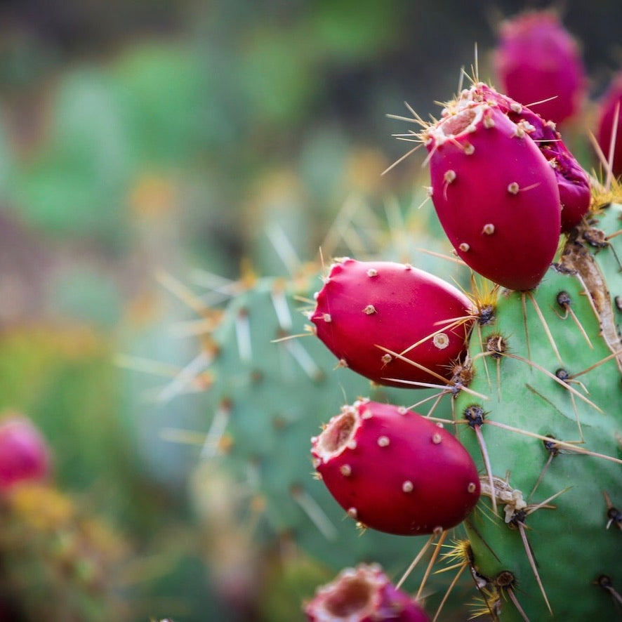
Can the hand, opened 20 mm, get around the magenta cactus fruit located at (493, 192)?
no
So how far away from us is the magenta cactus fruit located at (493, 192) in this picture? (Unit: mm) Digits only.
350
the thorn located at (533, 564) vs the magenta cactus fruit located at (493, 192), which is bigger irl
magenta cactus fruit
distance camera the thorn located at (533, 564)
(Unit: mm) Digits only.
376
